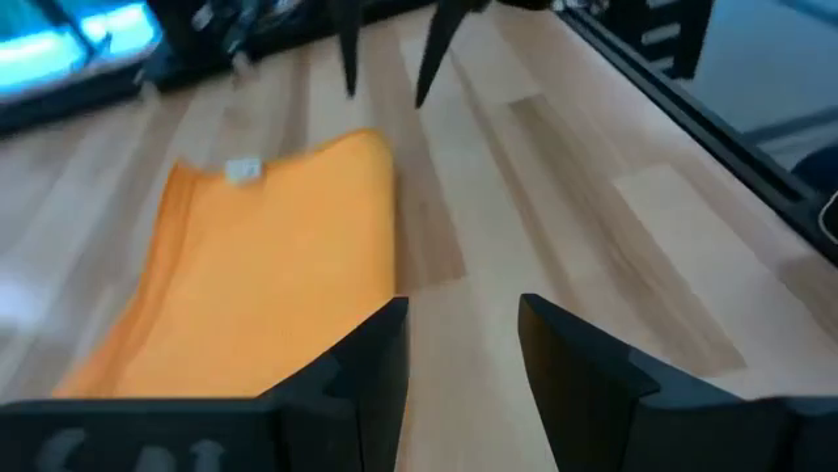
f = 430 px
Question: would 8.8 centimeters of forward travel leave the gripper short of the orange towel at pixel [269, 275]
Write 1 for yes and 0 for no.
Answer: 1

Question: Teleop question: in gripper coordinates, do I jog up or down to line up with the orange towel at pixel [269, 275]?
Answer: It's down in the gripper's frame.

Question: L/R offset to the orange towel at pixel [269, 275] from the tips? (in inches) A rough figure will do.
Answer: 4 inches to the left, roughly.

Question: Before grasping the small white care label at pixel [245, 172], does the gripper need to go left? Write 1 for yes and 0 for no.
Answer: 1

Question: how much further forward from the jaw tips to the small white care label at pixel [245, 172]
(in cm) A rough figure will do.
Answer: Looks like 21 centimeters.

